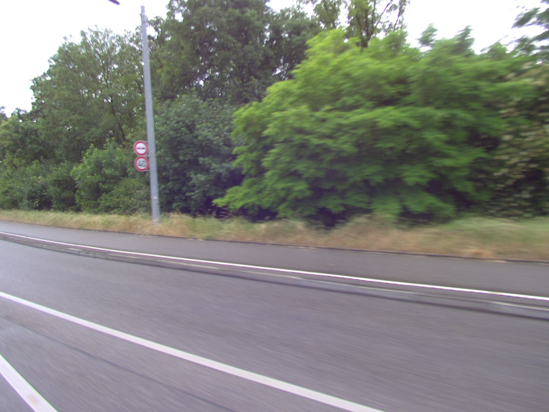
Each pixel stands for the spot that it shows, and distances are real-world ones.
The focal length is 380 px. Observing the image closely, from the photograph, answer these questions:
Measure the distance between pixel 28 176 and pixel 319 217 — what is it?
3535cm

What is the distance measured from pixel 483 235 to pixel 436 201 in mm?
2259

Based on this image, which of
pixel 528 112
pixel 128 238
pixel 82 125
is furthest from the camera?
pixel 82 125

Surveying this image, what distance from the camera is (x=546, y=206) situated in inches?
478

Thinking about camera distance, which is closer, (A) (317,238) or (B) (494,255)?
(B) (494,255)

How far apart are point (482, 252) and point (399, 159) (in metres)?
4.12

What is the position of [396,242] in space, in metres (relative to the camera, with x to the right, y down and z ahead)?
(2.90, 0.85, 9.29)

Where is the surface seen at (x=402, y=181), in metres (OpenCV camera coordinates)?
(4.14, -0.77, 12.65)

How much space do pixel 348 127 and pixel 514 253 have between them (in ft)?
15.2

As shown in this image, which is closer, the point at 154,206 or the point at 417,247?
the point at 417,247

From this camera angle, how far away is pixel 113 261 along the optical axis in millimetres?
9997

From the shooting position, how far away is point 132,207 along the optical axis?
66.0 feet

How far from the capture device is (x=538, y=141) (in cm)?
1096

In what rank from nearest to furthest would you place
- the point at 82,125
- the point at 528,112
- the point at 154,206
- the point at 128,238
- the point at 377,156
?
1. the point at 377,156
2. the point at 528,112
3. the point at 128,238
4. the point at 154,206
5. the point at 82,125

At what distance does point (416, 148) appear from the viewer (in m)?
10.9

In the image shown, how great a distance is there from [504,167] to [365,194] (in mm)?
3826

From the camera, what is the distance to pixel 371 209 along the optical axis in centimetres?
1198

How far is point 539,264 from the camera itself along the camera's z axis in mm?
7560

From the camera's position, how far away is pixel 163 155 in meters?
16.3

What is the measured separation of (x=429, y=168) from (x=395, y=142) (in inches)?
56.2

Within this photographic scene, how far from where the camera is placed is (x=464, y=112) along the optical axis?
394 inches

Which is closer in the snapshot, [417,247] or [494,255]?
[494,255]

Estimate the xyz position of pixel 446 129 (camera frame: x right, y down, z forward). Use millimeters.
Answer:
(4682, -2032, 10747)
